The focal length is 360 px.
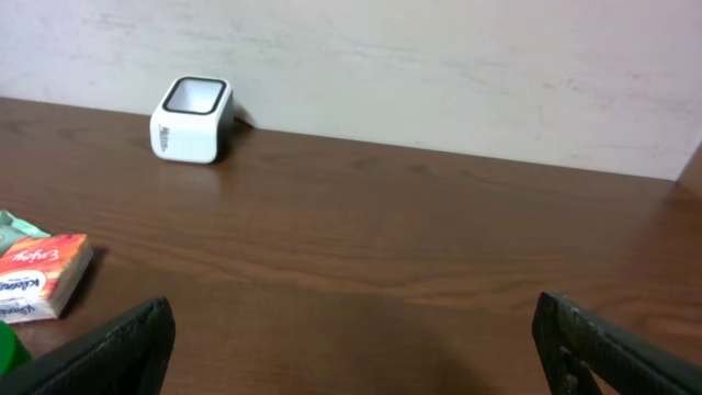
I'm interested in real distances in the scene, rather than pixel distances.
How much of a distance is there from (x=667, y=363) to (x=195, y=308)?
0.956 ft

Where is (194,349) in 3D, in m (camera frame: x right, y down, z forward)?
(-0.110, 0.110, 0.254)

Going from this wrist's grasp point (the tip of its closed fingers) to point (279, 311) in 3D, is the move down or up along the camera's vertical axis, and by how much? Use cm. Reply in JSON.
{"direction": "down", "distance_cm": 6.0}

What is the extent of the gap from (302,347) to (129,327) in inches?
8.14

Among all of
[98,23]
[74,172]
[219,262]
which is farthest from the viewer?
[98,23]

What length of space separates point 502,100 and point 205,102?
0.442 meters

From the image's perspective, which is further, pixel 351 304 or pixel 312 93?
pixel 312 93

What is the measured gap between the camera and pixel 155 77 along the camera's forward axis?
0.569 metres

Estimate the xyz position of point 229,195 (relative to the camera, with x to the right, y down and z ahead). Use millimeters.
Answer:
(-142, 0, 428)

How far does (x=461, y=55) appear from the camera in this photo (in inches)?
20.57

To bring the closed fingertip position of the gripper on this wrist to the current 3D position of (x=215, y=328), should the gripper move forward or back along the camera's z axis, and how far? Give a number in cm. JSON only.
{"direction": "forward", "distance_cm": 17.6}

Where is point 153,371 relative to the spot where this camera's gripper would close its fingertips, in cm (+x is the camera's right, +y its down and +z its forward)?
(-4.7, 0.8, -0.9)

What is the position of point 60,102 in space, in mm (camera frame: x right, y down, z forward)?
(-490, -160, 602)

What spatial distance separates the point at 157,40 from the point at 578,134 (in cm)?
68.1

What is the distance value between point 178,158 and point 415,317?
1.200 feet

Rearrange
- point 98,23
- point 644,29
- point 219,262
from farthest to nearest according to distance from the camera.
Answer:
1. point 98,23
2. point 644,29
3. point 219,262

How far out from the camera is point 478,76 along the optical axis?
536 millimetres

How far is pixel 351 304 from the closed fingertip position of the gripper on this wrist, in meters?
0.219

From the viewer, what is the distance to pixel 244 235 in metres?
0.369

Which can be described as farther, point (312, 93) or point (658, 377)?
point (312, 93)

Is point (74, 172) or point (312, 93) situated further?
point (312, 93)

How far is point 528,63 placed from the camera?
52.2 cm

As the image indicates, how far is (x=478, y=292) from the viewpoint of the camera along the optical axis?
1.101 ft

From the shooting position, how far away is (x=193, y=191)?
0.426 m

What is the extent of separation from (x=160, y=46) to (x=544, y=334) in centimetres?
62.3

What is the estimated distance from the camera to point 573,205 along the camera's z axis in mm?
501

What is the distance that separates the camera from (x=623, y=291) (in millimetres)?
359
